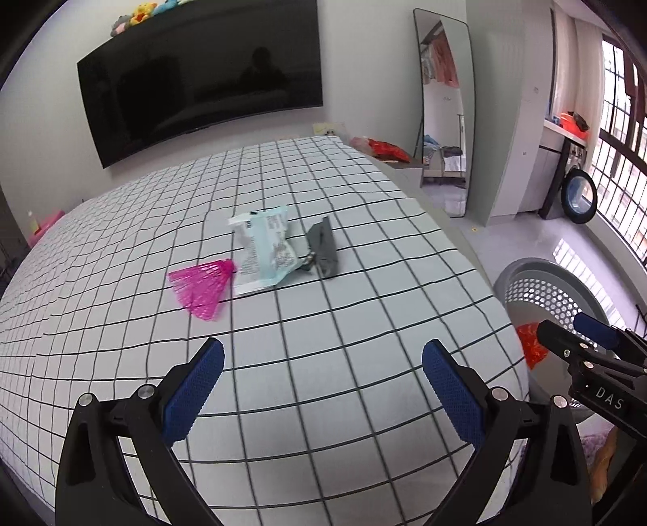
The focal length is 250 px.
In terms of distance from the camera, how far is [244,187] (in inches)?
16.24

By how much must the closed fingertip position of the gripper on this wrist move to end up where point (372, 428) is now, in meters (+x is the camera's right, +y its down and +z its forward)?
(0.035, 0.077, 0.018)

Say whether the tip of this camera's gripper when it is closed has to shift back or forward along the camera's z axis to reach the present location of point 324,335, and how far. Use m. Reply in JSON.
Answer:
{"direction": "forward", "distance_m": 0.075}

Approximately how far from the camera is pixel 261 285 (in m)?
0.237

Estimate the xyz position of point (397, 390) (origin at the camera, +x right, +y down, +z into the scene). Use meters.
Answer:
(0.056, 0.091, 0.167)

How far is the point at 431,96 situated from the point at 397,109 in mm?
237

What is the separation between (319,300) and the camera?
232 mm

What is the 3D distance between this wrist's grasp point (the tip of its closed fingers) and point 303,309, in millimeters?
97

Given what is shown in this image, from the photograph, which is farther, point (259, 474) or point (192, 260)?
point (192, 260)

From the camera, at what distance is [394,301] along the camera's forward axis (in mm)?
225

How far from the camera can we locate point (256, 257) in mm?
237

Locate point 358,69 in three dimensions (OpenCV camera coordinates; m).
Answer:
(0.196, -1.125, 1.039)

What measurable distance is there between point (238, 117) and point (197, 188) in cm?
95.0

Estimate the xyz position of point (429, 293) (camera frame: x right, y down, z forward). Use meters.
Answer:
(0.104, 0.022, 0.228)

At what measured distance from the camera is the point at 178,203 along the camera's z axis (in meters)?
0.400

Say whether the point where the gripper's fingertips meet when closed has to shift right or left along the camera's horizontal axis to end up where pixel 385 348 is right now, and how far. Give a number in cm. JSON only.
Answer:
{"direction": "right", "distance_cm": 5.1}

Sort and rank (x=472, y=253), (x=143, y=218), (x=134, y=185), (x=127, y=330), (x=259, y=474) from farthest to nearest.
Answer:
(x=134, y=185) → (x=143, y=218) → (x=472, y=253) → (x=127, y=330) → (x=259, y=474)

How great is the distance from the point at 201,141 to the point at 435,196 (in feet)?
4.932

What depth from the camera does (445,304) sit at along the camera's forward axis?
21.8cm

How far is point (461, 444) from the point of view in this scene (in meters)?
0.128

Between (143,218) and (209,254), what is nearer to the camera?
(209,254)

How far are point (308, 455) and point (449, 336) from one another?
151 millimetres

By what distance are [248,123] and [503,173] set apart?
1590 mm

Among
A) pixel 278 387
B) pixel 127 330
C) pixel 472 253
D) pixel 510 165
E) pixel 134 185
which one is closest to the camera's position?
pixel 278 387

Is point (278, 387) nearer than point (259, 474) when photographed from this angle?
No

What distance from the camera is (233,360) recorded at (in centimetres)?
19.1

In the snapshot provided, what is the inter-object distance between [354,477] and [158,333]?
0.726 ft
